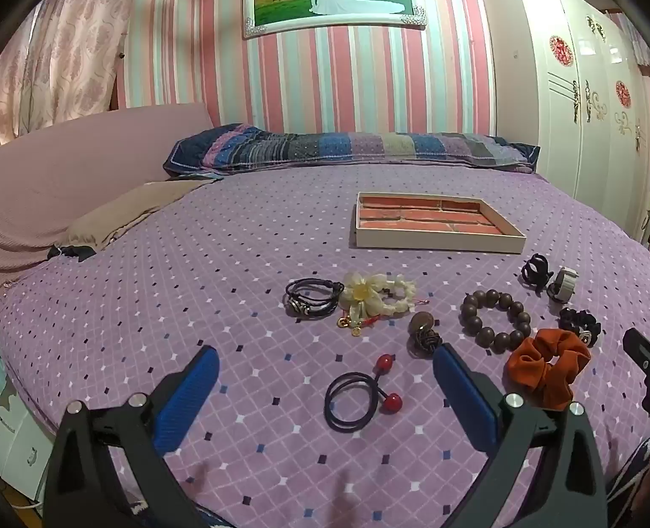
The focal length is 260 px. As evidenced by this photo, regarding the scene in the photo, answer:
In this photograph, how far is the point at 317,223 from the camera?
55.5cm

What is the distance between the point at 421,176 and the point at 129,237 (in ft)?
3.448

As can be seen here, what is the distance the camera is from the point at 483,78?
132.4 cm

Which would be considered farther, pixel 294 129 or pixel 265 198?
pixel 294 129

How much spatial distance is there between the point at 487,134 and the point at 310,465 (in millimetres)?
2215

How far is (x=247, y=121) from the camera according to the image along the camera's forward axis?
5.788 feet

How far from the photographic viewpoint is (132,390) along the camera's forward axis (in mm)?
204

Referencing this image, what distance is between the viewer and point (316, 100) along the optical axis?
1643mm

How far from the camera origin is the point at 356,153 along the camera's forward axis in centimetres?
120.8

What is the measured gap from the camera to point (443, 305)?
0.959ft

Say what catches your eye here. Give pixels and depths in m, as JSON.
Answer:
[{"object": "purple bedspread", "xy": [259, 228], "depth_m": 0.558}]

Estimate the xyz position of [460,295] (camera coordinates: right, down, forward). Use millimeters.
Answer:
(175, 40, 304)

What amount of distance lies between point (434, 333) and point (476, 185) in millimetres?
801

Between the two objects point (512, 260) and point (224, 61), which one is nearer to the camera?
point (512, 260)

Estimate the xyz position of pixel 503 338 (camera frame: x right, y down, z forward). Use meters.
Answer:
(0.186, 0.077, 0.218)

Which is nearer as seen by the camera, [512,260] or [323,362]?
[323,362]

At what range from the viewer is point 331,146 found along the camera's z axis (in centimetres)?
122.9

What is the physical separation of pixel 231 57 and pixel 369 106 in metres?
1.175
